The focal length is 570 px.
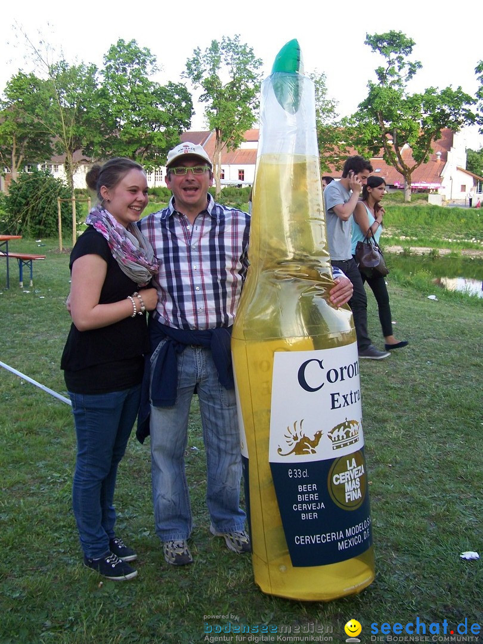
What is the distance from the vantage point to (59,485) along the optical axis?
361cm

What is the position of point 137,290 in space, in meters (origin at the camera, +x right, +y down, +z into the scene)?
(-0.48, -0.15, 2.64)

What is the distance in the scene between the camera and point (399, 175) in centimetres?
6353

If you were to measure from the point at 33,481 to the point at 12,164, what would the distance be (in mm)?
46581

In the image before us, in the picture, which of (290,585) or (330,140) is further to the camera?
(330,140)

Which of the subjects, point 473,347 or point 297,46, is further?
point 473,347

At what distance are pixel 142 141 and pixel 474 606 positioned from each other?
4557 cm

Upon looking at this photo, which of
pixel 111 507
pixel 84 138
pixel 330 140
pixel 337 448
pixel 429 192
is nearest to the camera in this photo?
pixel 337 448

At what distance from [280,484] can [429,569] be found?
1.04 metres

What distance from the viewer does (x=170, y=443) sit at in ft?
9.22

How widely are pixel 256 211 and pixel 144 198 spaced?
54 centimetres

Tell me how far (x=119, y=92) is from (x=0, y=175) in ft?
35.3

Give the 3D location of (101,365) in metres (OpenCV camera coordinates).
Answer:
(-0.63, 0.19, 2.57)

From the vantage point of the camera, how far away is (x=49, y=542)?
9.89ft

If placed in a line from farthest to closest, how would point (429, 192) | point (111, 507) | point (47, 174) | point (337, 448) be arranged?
1. point (429, 192)
2. point (47, 174)
3. point (111, 507)
4. point (337, 448)

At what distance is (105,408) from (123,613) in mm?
893

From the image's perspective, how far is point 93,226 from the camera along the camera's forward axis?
8.20 ft

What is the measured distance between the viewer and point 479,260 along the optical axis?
899 inches

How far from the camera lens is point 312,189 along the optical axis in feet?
8.12

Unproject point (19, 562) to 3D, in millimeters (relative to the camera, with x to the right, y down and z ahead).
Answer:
(-1100, 1192, 2848)

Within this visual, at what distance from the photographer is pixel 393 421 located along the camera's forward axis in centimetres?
464

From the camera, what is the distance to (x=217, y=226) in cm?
272
